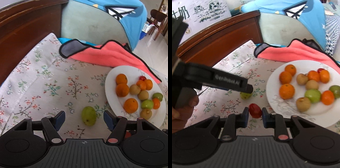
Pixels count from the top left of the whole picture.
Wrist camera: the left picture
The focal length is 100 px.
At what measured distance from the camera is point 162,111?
19.9 cm

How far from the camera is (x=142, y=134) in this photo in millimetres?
58

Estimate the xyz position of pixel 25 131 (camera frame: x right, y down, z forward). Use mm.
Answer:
(-50, 39, 63)

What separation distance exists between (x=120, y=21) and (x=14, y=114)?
410mm

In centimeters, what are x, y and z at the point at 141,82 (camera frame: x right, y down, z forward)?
(15.5, -0.7, 22.7)

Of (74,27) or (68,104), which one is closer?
(68,104)

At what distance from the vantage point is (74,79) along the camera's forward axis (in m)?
0.24

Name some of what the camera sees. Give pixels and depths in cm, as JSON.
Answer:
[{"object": "round white plate", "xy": [110, 82], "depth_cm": 23.1}, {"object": "yellow-green oval fruit", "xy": [88, 116], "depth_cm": 16.4}, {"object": "floral-printed cloth", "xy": [53, 82], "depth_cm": 22.3}, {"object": "dark red-brown wooden headboard", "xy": [13, 33], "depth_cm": 15.1}]

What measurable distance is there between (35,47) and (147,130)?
0.30 metres

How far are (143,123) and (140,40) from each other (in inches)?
71.05

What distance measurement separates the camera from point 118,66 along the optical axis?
26.9 centimetres

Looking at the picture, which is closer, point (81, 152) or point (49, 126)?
point (81, 152)

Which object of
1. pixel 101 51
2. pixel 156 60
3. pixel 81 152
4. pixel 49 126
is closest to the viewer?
pixel 81 152

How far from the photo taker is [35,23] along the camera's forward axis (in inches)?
7.94

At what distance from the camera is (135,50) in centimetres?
110.1

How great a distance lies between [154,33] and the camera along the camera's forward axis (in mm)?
1823

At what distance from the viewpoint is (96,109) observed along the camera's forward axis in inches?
7.62

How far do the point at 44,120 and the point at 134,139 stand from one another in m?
0.09
